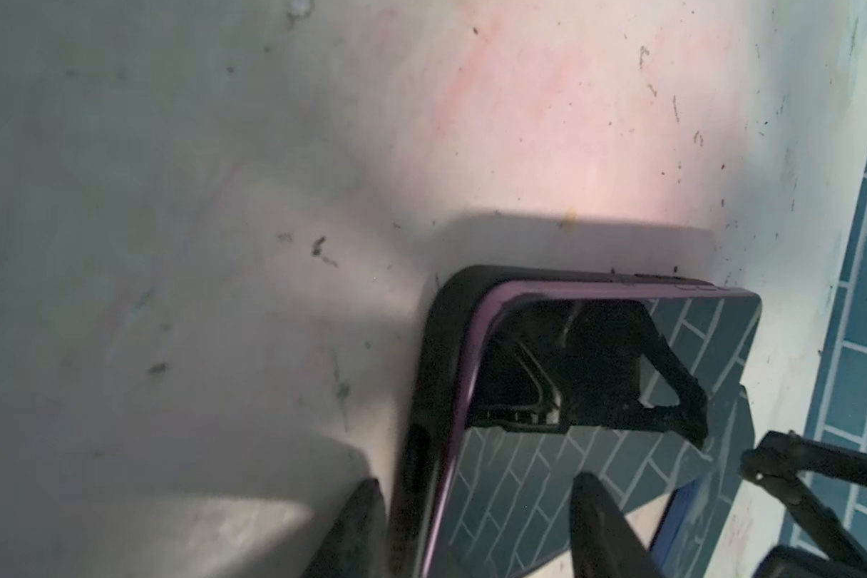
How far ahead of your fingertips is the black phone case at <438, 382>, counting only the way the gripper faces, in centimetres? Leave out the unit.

0.9

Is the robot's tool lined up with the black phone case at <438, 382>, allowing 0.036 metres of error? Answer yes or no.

yes

